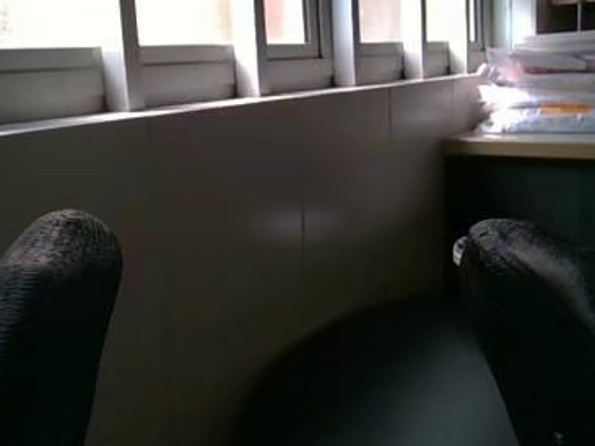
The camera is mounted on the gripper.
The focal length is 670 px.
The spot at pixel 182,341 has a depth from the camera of 52.4 cm.
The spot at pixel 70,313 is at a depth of 7.7 cm.
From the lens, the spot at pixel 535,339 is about 8.4 cm away.
